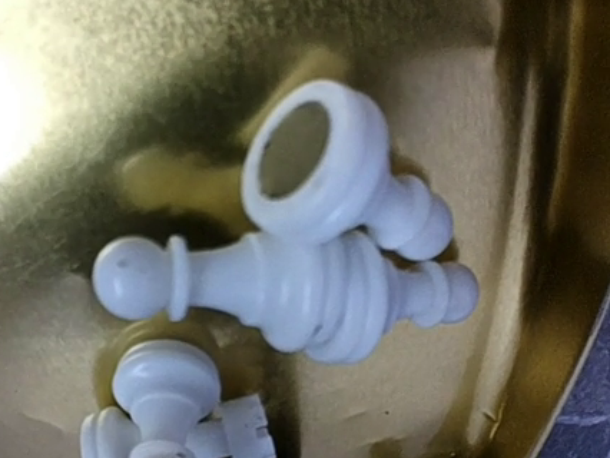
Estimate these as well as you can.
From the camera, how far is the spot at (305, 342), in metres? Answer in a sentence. In this image, the depth of the spot at (305, 342) is roughly 0.050 m.
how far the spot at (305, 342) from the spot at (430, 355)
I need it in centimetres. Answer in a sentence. Taking depth into account, the spot at (305, 342) and the spot at (430, 355) are 3.3 cm apart.
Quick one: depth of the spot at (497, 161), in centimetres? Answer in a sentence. From where the picture was taken, the spot at (497, 161) is about 5.6 cm away.
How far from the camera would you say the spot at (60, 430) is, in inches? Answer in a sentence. Seen from the camera, the spot at (60, 430) lies at a depth of 2.9 in.
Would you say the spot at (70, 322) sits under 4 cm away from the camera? Nope
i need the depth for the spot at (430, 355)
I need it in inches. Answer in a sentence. In this image, the depth of the spot at (430, 355) is roughly 2.9 in.
